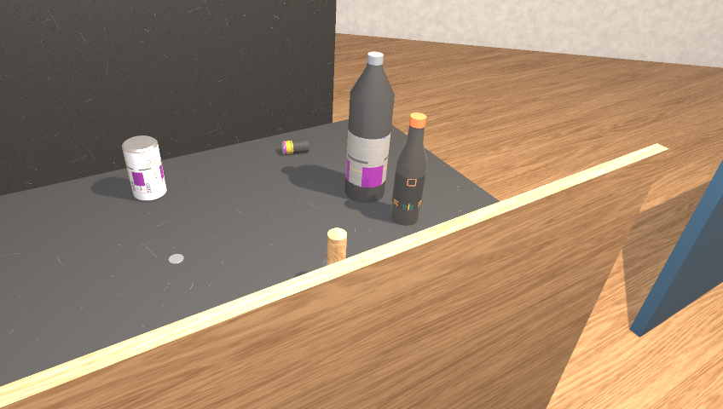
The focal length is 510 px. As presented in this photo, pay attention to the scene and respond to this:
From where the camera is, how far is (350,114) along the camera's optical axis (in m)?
1.002

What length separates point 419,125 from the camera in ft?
3.025

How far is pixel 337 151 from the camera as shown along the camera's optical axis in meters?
1.270

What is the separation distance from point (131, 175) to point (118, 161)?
0.447 m

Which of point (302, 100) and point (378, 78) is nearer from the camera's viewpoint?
point (378, 78)

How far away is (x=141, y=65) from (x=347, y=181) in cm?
65.3

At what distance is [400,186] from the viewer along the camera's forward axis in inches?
38.95

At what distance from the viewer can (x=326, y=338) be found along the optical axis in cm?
56.1

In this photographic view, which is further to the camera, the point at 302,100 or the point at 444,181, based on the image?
the point at 302,100

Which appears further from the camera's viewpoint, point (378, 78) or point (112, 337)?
point (378, 78)

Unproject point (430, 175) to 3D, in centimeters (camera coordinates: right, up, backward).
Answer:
(16.5, 6.8, -120.1)

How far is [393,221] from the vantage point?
1045 mm

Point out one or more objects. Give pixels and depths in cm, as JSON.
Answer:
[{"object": "bottle", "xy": [369, 132], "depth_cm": 99.5}, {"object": "cylinder", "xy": [336, 245], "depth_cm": 82.7}, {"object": "can", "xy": [144, 168], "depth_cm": 100.1}, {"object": "battery", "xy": [295, 146], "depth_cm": 122.5}]

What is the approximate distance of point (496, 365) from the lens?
0.884m

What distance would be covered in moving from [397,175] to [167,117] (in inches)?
30.26

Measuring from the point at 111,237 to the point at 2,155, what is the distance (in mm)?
531

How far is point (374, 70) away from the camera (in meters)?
0.951

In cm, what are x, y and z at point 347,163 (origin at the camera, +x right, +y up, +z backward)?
(-3.0, 8.7, -107.1)
